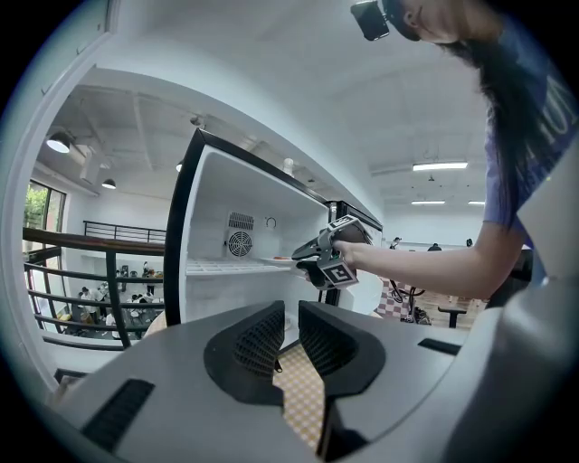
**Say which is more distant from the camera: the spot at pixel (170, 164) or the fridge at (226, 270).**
Probably the spot at pixel (170, 164).

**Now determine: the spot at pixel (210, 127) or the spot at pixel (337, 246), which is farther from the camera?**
I'd go with the spot at pixel (210, 127).

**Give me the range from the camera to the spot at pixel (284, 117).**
It's 1.29 m away.

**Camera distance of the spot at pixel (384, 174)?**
About 3.31 m from the camera.

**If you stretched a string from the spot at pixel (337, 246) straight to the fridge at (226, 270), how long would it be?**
~0.23 m

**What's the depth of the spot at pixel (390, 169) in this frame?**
It's 3.16 m away.

